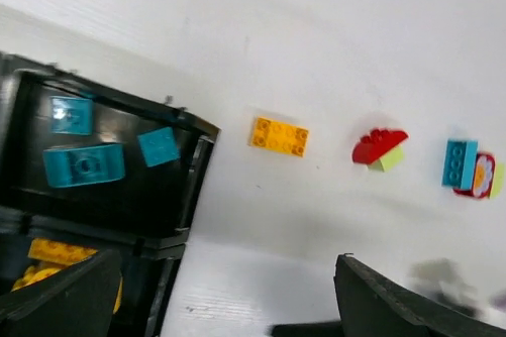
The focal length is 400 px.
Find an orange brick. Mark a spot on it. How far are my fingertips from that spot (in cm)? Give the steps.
Where the fingertips would meet: pixel (225, 261), depth ≈ 14.9 cm
Orange brick: pixel (280, 134), depth ≈ 42.7 cm
Ahead = object depth - fingertip depth = 42.7 - 14.9 = 27.8 cm
Right of the fingertips ≈ 4.8 cm
Down from the fingertips ≈ -10.5 cm
Total distance = sqrt(ahead^2 + right^2 + down^2) = sqrt(27.8^2 + 4.8^2 + (-10.5)^2) = 30.1 cm
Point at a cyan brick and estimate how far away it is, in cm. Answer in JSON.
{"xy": [458, 162], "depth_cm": 52.5}
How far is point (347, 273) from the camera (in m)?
0.130
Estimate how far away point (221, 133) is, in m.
0.422
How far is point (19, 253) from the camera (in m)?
0.377
